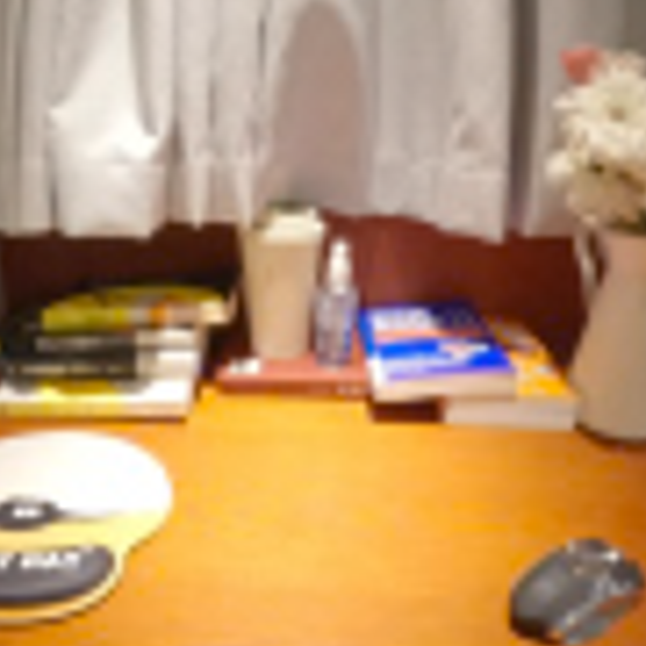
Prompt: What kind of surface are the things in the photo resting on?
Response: They are resting on an orange-brown wooden desk or tabletop.

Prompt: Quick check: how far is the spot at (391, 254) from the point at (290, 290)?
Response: 17.7 centimeters

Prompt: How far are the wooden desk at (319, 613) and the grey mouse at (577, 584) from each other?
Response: 17.5 centimeters

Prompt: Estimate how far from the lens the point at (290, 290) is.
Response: 67.3 centimeters

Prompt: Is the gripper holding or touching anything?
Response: No gripper can be seen in the photo, so nothing is seen being held or touched by one.

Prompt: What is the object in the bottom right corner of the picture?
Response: It is a dark grey computer mouse.

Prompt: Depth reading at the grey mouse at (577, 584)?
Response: 36.5 centimeters

